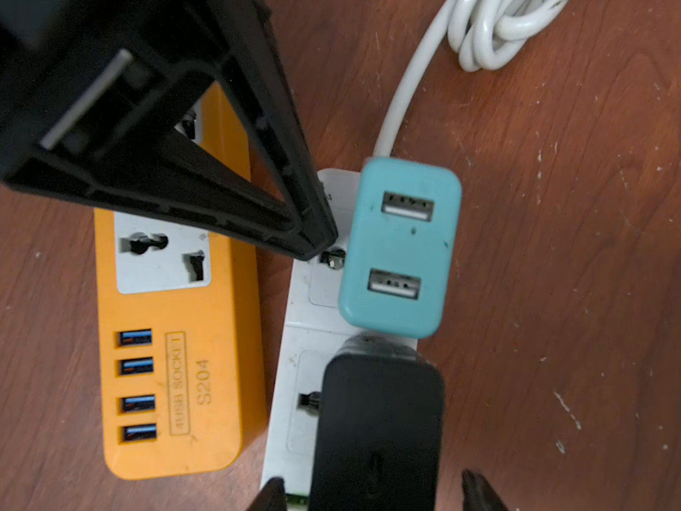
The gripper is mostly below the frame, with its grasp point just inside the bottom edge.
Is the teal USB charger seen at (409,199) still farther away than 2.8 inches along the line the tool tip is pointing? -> No
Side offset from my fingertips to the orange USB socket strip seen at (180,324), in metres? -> Left: 0.073 metres
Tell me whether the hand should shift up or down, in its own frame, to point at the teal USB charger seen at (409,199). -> Up
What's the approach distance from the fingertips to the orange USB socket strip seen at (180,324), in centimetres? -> Roughly 4.9 centimetres
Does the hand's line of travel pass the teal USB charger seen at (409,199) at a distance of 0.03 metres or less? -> No
